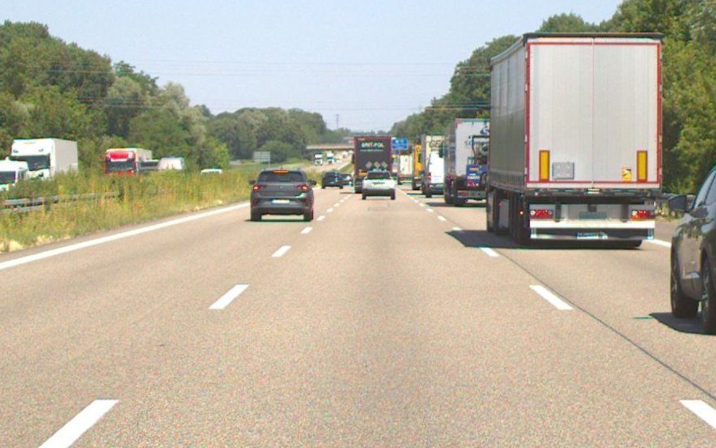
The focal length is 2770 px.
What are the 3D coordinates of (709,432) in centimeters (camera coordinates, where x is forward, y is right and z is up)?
(1586, 201, -118)

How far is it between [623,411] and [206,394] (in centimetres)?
291

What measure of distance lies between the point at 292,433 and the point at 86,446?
4.30 feet

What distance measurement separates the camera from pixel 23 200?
57.6 m

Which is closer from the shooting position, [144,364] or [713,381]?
[713,381]

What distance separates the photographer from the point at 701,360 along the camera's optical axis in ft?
71.1

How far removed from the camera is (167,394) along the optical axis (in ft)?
60.5

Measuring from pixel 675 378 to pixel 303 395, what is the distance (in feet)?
10.3

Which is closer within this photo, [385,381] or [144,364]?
[385,381]

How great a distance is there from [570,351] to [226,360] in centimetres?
305

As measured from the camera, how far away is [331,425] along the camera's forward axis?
16.2 m

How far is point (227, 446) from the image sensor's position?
49.5 ft

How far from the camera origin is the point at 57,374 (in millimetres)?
20111

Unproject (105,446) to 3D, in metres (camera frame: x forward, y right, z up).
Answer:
(14.90, -1.35, -1.18)

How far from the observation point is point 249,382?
19.5 meters

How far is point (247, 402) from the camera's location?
17818 millimetres

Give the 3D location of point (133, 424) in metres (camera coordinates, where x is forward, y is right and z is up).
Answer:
(16.19, -1.31, -1.16)

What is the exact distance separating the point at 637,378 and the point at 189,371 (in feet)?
10.7

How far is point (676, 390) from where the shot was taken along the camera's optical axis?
1877 centimetres

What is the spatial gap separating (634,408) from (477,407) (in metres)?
0.99
